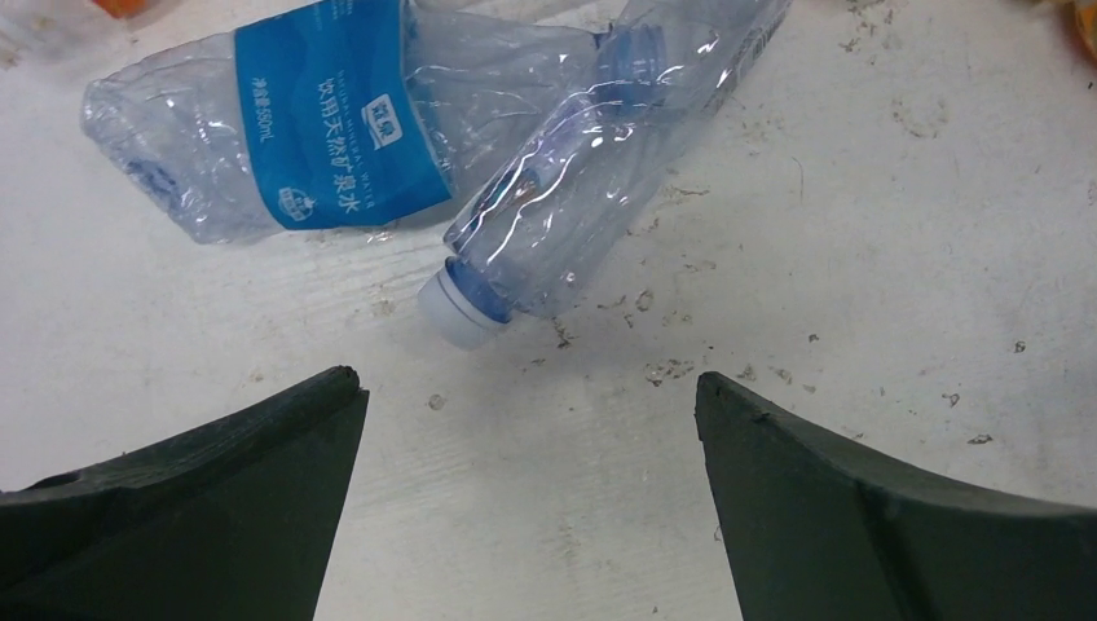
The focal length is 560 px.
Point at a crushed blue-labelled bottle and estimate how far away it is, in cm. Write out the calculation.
Position in the image: (309, 123)
Endpoints: (95, 140), (564, 90)
Apparent size = sqrt((564 - 95)**2 + (140 - 90)**2) = 472 px
Actual size ~ 16.0 cm
Distance from the camera = focal length * actual size / apparent size = 560 * 16.0 / 472 = 19.0 cm
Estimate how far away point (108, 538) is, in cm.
6.4
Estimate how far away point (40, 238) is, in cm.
23.0
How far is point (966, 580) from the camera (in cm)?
5.3
